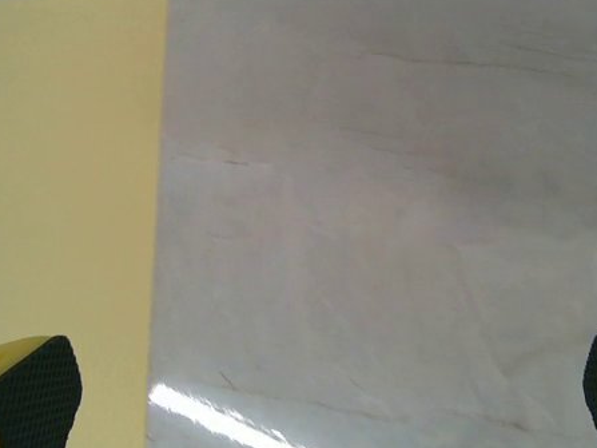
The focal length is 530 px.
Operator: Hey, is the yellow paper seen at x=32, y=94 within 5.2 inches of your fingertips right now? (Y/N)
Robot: N
